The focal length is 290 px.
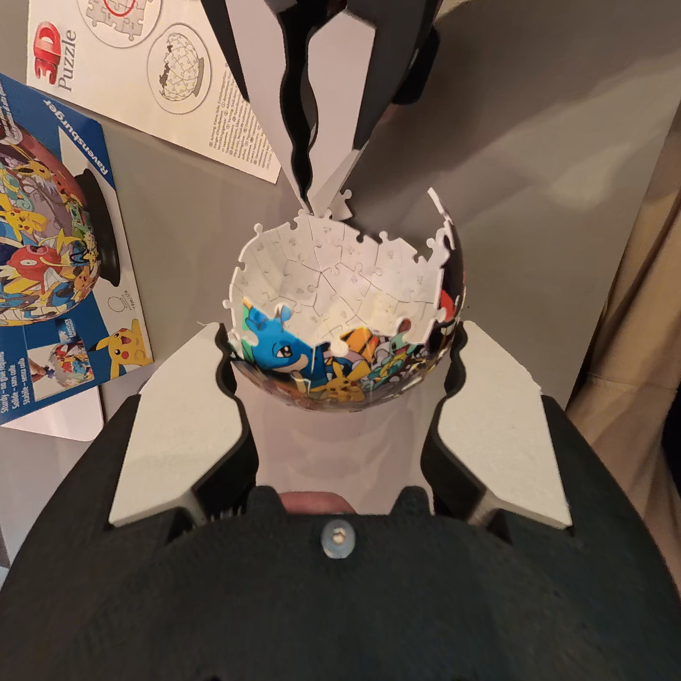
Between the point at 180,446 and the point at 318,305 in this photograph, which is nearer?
the point at 180,446

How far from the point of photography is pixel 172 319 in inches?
9.72

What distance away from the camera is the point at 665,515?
8.54 inches

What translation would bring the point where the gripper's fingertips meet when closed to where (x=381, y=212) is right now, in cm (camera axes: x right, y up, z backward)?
(2.8, 7.9, -5.6)

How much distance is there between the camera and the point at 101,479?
0.203 ft

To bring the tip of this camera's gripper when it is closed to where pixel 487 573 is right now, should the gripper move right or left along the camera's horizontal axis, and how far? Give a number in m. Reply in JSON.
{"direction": "right", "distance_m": 0.023}

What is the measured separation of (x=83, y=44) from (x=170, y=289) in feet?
0.577

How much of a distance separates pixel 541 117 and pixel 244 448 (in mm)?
237

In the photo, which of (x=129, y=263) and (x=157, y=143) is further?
(x=129, y=263)

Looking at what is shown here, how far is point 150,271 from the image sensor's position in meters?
0.239

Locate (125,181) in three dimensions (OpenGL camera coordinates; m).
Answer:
(-0.168, 0.124, -0.223)

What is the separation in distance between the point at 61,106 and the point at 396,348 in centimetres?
27.5

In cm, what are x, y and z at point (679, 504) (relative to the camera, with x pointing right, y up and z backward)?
(25.5, -12.4, -21.5)

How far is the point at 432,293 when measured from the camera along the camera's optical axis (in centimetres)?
15.4

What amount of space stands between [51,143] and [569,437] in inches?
12.05

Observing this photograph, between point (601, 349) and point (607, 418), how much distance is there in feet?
0.177

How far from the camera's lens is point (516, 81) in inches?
6.63

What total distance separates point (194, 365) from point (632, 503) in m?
0.321

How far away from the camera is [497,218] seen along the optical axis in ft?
0.615

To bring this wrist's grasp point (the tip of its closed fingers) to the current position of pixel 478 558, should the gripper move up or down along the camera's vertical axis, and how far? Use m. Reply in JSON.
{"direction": "down", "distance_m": 0.046}

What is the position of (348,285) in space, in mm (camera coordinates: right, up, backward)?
(6, 40, -208)

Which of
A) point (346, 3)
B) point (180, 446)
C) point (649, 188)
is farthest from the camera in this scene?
point (649, 188)

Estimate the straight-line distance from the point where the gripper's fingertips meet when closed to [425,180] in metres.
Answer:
0.120

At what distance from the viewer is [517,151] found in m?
0.177

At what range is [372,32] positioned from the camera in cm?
9.5

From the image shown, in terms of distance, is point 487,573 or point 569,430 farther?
point 569,430

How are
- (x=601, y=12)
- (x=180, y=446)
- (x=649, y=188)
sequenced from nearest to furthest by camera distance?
(x=180, y=446), (x=601, y=12), (x=649, y=188)
